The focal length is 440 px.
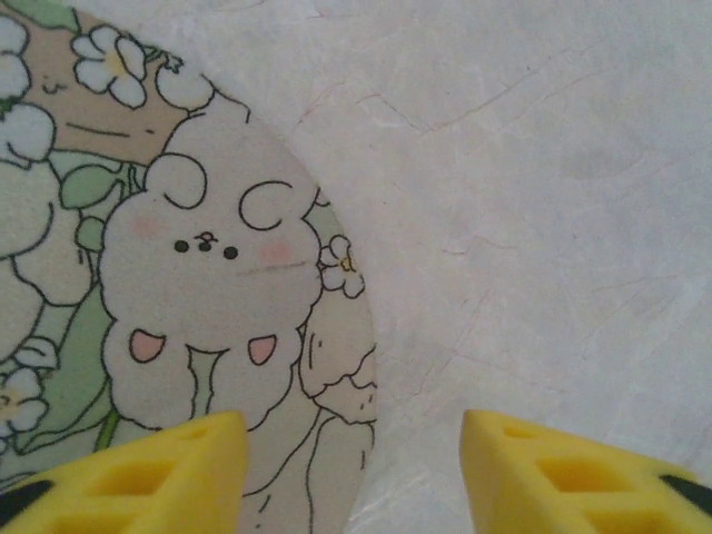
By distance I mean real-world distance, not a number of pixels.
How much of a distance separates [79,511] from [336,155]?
9.4 centimetres

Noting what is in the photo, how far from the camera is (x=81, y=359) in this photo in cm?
9.5

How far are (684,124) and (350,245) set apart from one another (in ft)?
0.555

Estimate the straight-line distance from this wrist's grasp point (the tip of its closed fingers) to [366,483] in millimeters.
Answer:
45

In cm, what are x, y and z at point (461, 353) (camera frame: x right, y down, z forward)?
(3.6, 2.7, 14.1)

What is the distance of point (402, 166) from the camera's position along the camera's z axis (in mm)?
128

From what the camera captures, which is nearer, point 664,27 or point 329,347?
point 329,347

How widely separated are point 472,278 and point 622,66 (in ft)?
0.362

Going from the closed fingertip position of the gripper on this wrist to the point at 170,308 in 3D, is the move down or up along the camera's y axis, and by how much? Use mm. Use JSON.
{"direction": "up", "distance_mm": 26}

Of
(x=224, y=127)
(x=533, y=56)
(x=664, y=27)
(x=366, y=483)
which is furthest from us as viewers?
(x=664, y=27)

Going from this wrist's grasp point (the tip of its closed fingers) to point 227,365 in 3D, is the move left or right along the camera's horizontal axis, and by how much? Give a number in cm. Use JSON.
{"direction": "left", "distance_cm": 3.1}

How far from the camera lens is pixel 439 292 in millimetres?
136

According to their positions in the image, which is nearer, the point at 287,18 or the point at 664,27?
the point at 287,18

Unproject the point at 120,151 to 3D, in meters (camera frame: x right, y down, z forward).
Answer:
(-0.051, -0.026, 0.096)

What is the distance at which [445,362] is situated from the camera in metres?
0.138

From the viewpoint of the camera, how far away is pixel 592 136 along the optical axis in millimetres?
163

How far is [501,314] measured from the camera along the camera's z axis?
0.484 ft

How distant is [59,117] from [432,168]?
0.096 m

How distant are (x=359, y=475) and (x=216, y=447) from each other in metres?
0.066

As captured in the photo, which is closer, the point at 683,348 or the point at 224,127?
the point at 224,127

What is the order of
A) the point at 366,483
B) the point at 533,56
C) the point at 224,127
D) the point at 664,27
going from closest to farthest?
the point at 224,127 < the point at 366,483 < the point at 533,56 < the point at 664,27

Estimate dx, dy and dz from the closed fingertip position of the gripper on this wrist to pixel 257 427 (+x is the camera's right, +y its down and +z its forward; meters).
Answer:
(-0.025, 0.006, 0.020)

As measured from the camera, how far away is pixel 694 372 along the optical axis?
0.660 feet

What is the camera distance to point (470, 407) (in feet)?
0.471

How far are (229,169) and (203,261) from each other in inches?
0.92

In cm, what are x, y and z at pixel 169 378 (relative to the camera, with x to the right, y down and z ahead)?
(-4.3, 2.6, 10.3)

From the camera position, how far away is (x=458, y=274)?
13.9 centimetres
